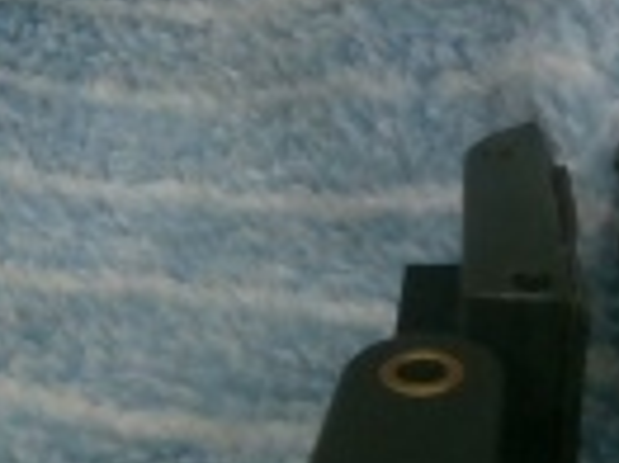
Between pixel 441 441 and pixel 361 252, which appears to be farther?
pixel 361 252

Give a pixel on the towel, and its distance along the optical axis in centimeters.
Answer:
(21, 295), 13.3 centimeters

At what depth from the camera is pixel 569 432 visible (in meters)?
0.078

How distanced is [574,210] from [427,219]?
1.09 inches

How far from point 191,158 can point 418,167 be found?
3.3 centimetres

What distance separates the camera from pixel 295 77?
0.438 feet

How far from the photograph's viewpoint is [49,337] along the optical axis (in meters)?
0.129

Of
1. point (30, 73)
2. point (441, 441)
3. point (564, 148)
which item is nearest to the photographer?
point (441, 441)

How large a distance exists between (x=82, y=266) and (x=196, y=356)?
0.020 meters

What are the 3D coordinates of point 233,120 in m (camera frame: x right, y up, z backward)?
(-0.009, 0.015, -0.136)

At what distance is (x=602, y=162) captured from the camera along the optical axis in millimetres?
96

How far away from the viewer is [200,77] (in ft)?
0.461

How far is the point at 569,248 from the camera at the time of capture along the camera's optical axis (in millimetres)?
82

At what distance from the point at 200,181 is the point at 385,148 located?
0.026 metres

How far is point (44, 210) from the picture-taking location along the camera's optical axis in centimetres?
13.8

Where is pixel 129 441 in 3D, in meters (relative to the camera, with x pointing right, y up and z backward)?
(-0.019, -0.023, -0.120)

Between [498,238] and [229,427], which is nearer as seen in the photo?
[498,238]

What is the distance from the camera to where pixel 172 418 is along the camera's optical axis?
0.120 meters
